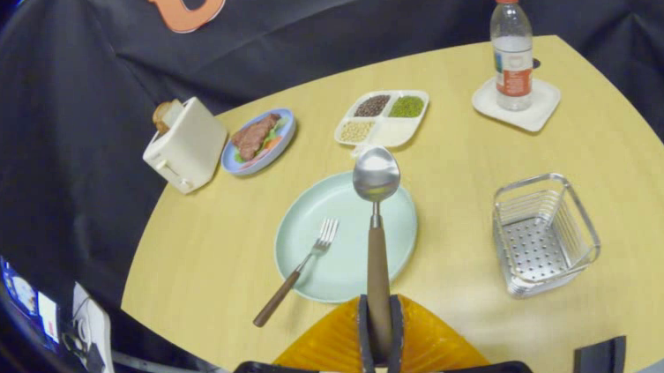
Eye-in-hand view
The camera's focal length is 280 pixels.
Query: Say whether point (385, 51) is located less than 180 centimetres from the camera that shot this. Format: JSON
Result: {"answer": true}
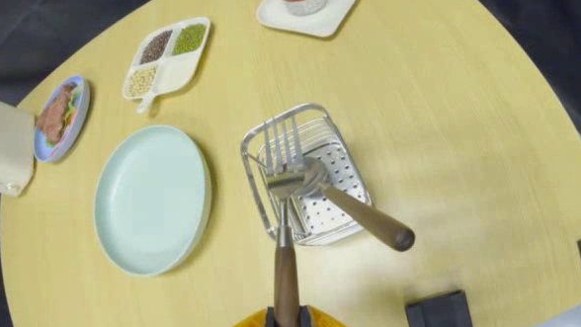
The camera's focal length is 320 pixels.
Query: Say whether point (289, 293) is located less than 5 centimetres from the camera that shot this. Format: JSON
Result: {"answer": false}
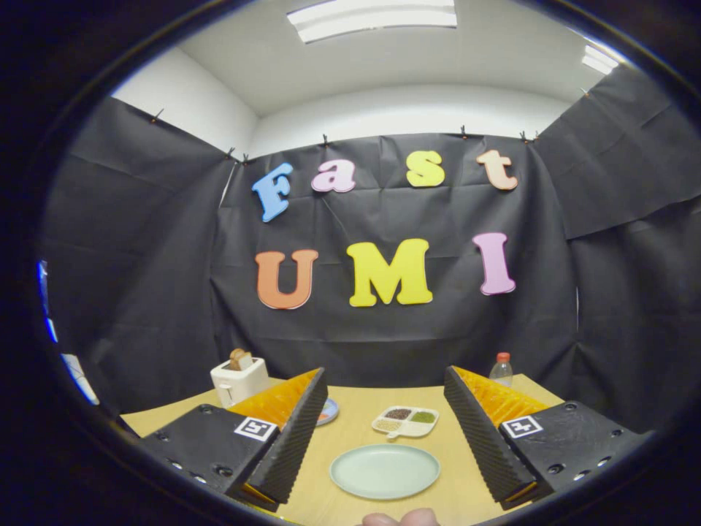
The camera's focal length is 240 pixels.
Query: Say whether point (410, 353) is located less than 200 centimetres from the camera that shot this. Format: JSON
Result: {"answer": true}
